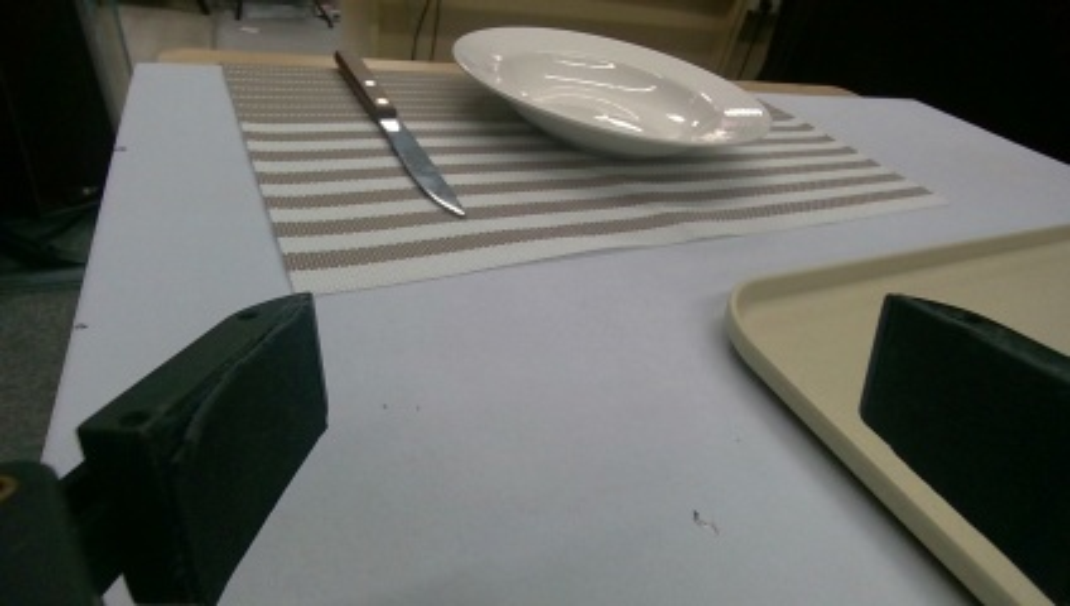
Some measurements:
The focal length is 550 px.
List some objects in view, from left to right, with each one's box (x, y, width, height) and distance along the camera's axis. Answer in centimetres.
1. striped placemat: [225, 66, 716, 227], 23.9 cm
2. knife with wooden handle: [336, 50, 131, 167], 35.3 cm
3. white plate: [454, 28, 318, 129], 40.7 cm
4. beige tray: [727, 225, 343, 378], 22.7 cm

